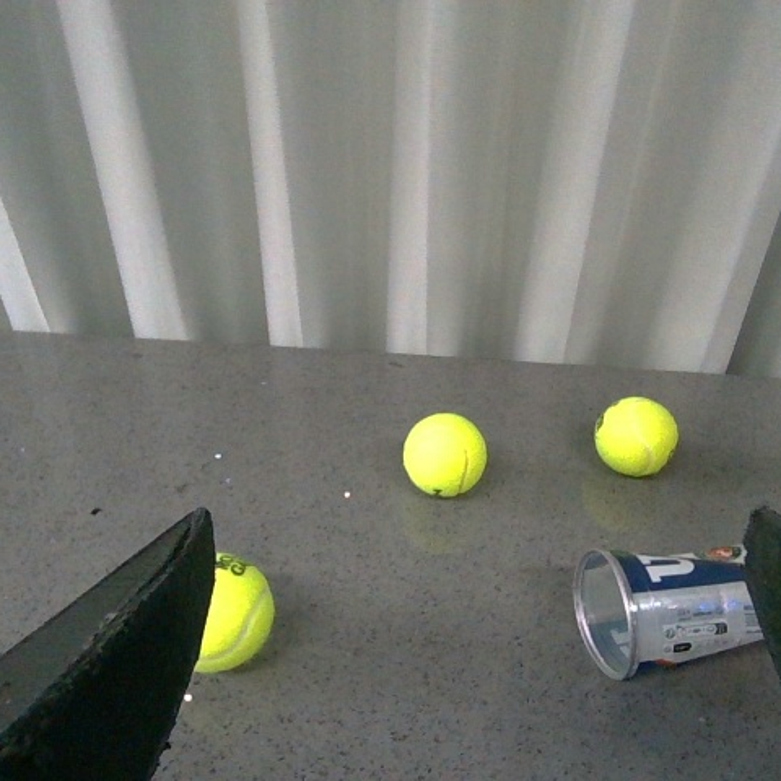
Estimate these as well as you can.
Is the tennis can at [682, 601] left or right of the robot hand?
Right.
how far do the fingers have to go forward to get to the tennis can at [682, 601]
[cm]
18.3 cm.
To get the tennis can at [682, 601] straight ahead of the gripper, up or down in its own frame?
Down.
